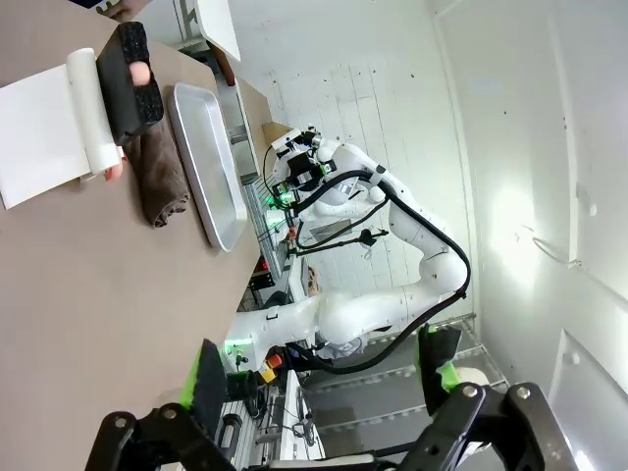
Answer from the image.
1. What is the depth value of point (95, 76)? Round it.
approx. 9 inches
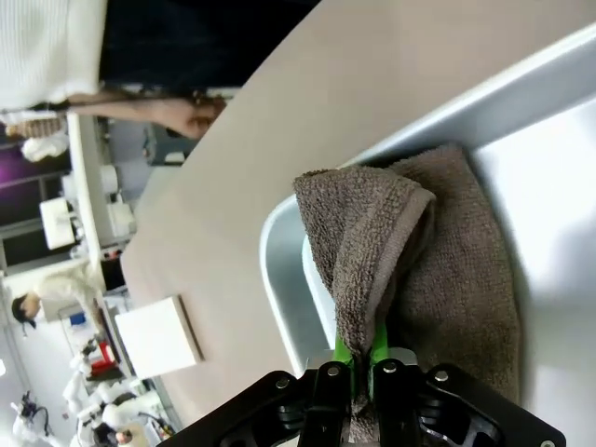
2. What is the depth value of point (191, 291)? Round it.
approx. 17 inches
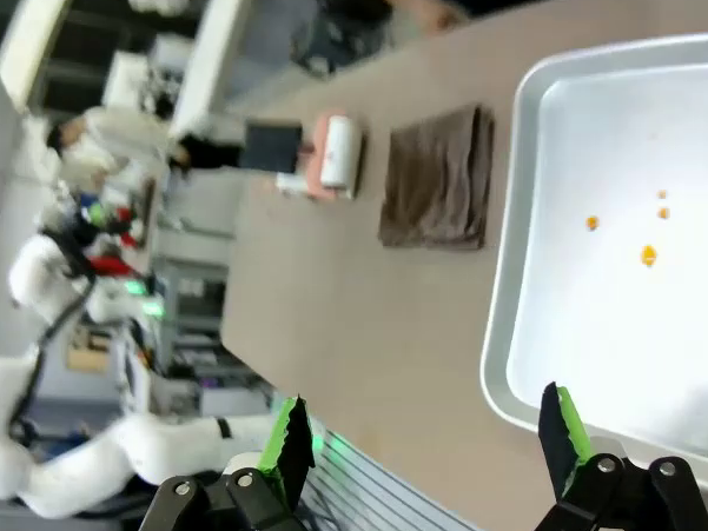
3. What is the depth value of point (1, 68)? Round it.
approx. 133 inches
